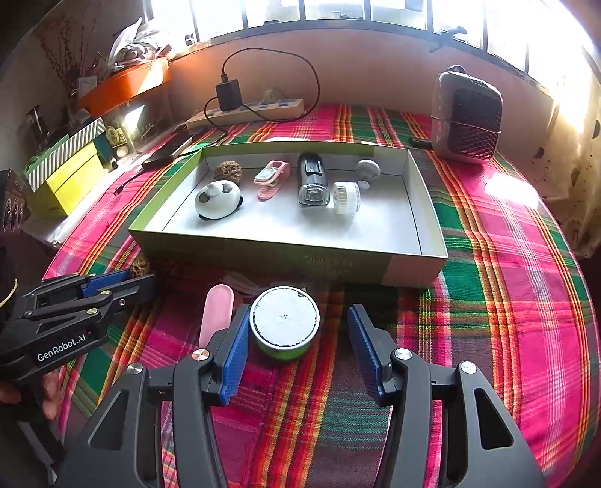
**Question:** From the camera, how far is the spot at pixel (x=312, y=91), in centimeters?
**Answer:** ~43.6 centimeters

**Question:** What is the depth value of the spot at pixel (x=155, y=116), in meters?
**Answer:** ~0.445 meters

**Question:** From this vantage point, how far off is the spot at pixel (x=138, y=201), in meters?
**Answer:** ~0.258 meters

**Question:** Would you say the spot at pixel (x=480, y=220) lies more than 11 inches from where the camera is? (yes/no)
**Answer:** no

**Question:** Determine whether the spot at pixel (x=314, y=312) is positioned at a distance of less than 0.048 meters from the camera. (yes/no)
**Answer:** no

